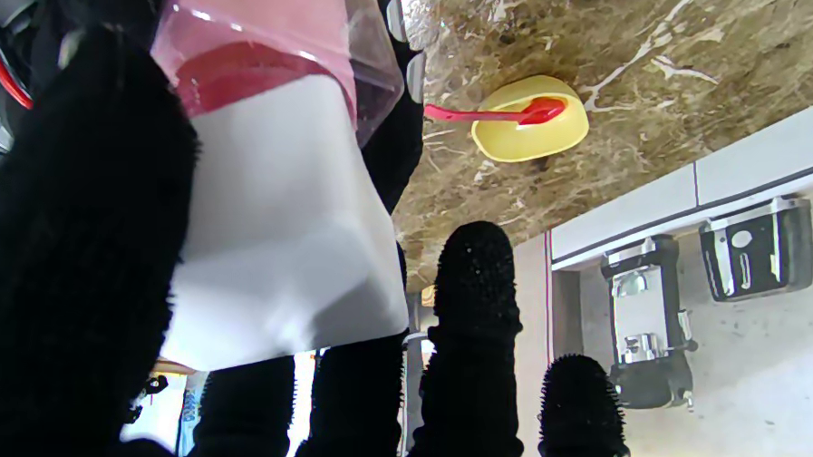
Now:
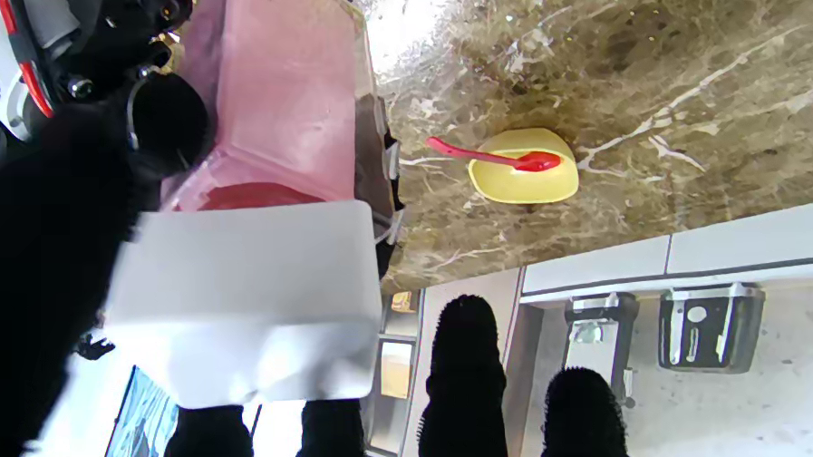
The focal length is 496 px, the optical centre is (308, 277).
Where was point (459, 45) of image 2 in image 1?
[436, 6]
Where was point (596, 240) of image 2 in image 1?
[618, 185]
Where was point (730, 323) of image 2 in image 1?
[780, 239]
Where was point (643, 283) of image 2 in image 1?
[676, 221]
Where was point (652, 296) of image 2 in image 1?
[689, 232]
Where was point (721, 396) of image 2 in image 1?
[788, 317]
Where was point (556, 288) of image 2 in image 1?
[587, 247]
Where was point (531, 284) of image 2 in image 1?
[560, 248]
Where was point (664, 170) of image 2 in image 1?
[675, 92]
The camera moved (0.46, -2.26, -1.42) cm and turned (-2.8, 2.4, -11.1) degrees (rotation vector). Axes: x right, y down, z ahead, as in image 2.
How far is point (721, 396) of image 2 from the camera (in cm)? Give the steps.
Match in image 1: (788, 317)
Lens distortion: too large to triangulate
Depth ≈ 54.6 cm
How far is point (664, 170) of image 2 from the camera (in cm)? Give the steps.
Match in image 1: (675, 92)
Lens distortion: small
Corrected for the turn = (675, 92) rotated by (2.8, -2.4, 11.1) degrees = (680, 142)
Disparity in y = 142 - 170 = -28 px
Pixels from centre = 142 - 277 = -135 px
Depth = (focal length · move down - pixels from centre · move ahead) / disparity = (496 · (-2.26) - (-135) · (-1.42)) / (-28) = (-1120.96 - 191.7) / (-28) = -1312.66 / (-28) = 46.9 cm
